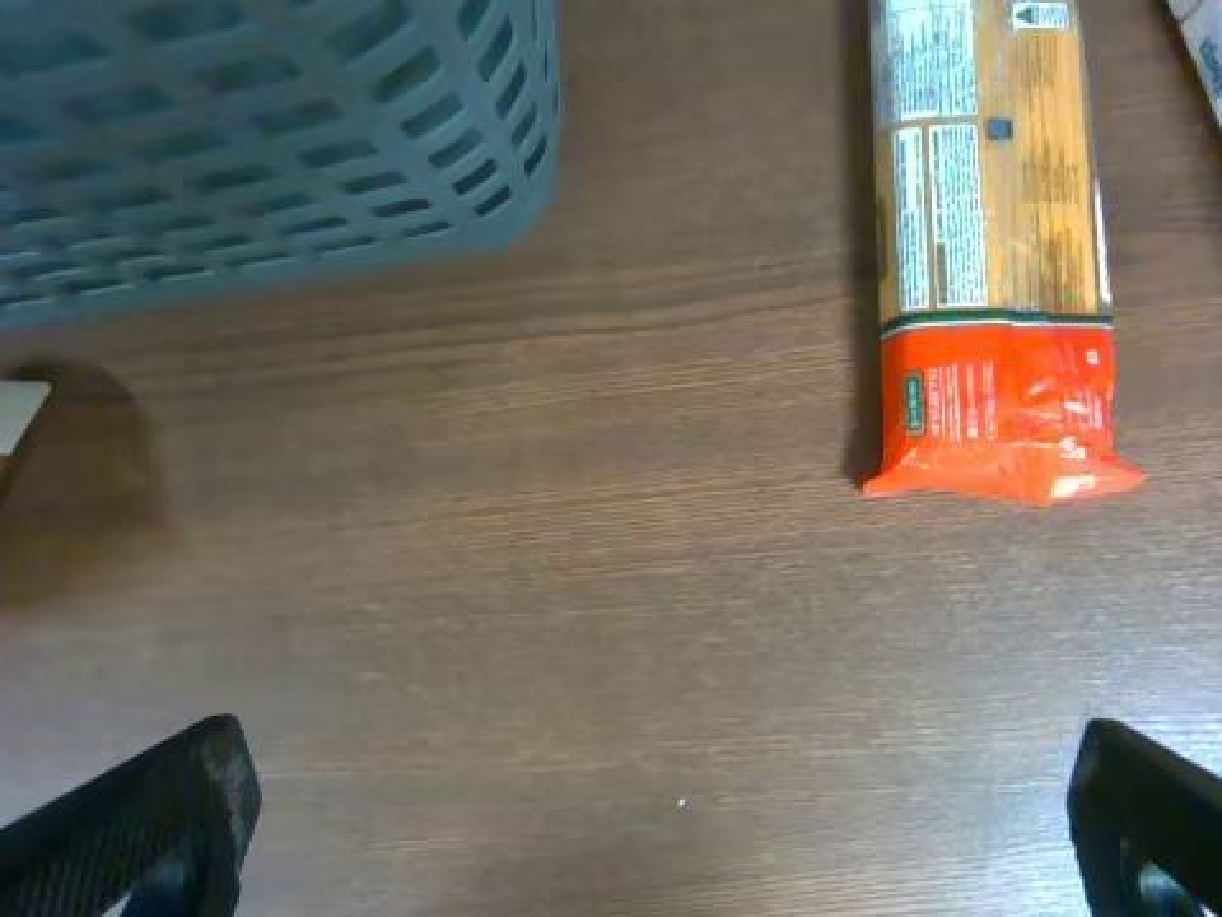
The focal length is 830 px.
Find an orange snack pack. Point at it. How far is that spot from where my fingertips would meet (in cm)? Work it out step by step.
Where the fingertips would meet: at (662, 761), depth ~ 9.5 cm
Orange snack pack: at (996, 304), depth ~ 30.8 cm
Ahead = object depth - fingertip depth = 30.8 - 9.5 = 21.3 cm
Right of the fingertips ~ 12.4 cm
Down from the fingertips ~ -9.2 cm
Distance = sqrt(ahead**2 + right**2 + down**2) = sqrt(21.3**2 + 12.4**2 + (-9.2)**2) = 26.3 cm
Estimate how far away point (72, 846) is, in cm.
6.6
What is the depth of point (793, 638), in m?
0.332
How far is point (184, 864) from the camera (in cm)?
8.1
